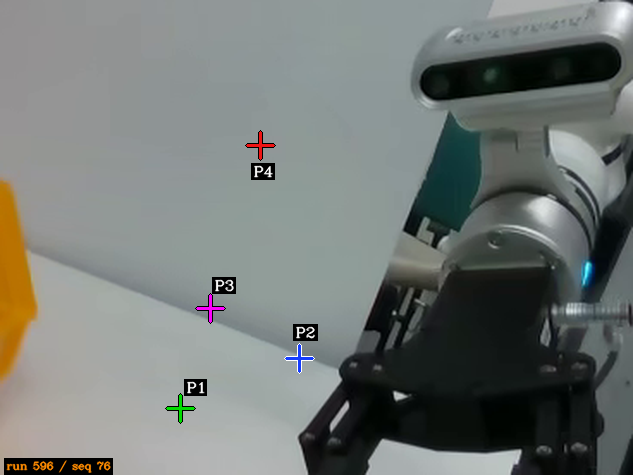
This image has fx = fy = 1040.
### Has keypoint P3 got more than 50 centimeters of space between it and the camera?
yes

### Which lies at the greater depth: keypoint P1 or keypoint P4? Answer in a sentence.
Comparing keypoint P4 and keypoint P1, the more distant object is keypoint P4.

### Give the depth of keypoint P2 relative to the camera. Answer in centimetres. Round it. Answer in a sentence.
Looking through the camera, keypoint P2 is about 83 centimeters away.

